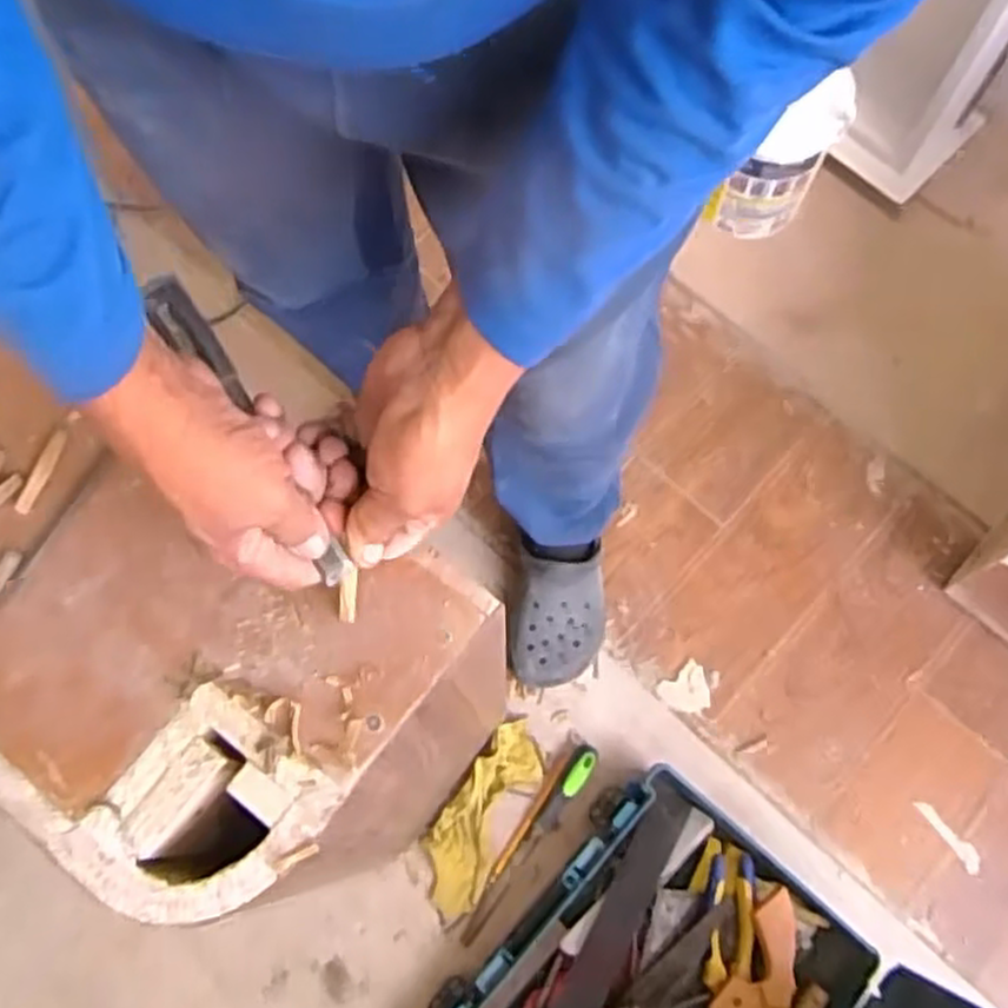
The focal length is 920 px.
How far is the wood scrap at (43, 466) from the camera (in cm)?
54.7
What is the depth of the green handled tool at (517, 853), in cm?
105.7
